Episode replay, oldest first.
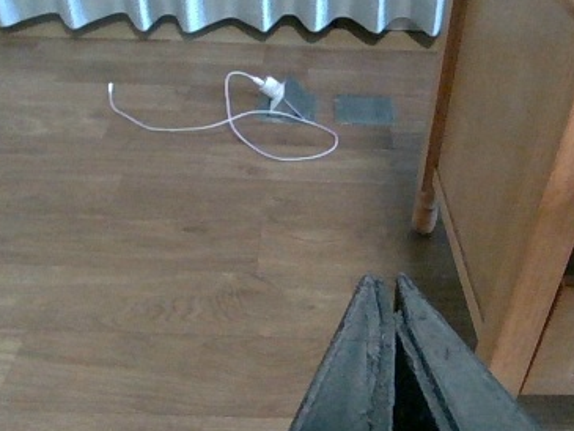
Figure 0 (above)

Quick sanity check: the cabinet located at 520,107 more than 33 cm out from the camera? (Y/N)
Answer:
Y
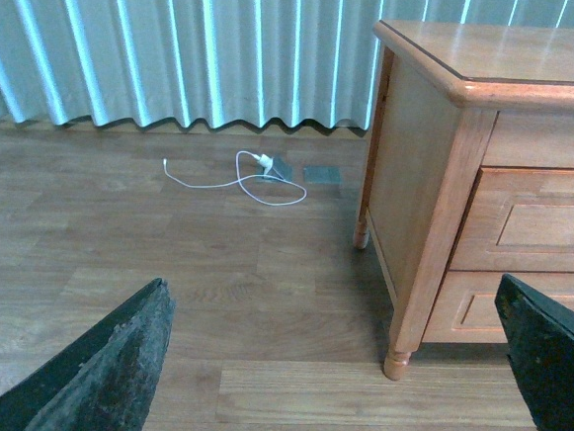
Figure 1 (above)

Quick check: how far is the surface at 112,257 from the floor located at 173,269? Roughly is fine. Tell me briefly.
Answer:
Somewhere around 16 cm.
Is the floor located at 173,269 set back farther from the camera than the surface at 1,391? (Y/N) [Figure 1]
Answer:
Y
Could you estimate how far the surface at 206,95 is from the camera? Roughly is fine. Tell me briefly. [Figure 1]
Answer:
Maybe 148 cm.
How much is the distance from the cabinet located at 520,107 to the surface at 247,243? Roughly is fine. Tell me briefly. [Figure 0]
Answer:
I get 53 cm.
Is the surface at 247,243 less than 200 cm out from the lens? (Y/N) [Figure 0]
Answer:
Y
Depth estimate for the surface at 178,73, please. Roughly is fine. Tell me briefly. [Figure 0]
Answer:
138 cm, roughly.
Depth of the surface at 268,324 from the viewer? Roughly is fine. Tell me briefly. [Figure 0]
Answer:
It's about 83 cm away.
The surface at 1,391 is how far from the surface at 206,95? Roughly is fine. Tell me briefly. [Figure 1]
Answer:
The distance is about 113 cm.
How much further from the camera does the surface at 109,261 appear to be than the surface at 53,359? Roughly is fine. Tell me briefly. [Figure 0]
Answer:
Depth difference is 14 cm.
